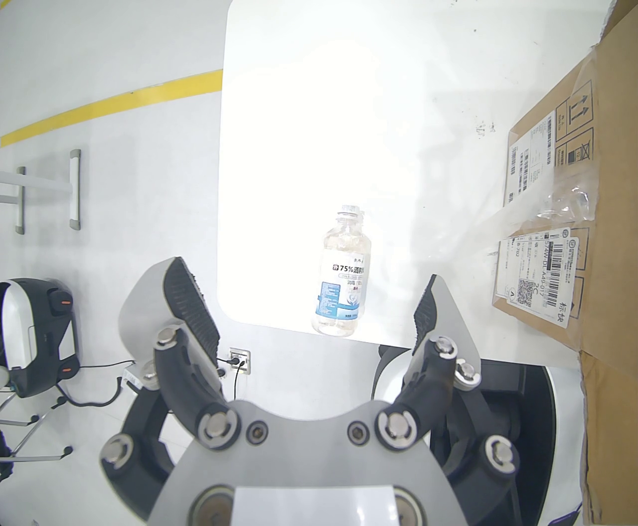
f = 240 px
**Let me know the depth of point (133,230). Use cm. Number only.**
124.7

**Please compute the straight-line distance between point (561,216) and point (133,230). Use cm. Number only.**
158.1

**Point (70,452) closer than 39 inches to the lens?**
no

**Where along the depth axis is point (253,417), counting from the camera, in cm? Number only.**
6.2

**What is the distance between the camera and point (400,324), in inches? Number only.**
14.0

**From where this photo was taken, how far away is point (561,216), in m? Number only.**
0.195

